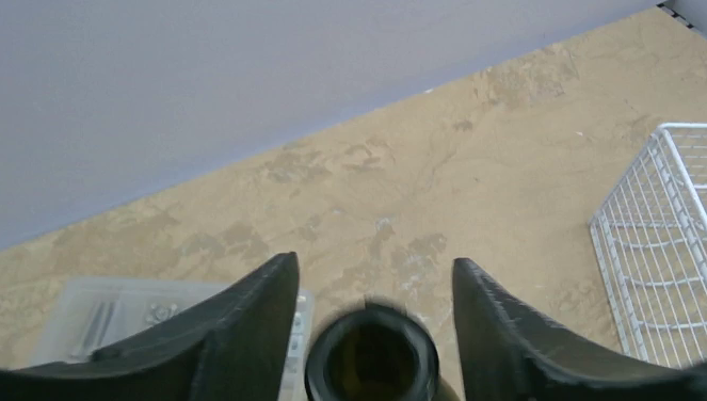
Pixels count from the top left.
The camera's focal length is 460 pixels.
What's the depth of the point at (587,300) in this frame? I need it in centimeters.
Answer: 40.3 cm
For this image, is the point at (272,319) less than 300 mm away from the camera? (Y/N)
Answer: Y
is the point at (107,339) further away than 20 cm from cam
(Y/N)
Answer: Y
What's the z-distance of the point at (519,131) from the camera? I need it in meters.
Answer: 0.518 m
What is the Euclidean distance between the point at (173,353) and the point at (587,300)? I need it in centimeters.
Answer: 41.2 cm
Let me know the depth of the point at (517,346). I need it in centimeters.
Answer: 7.5 cm
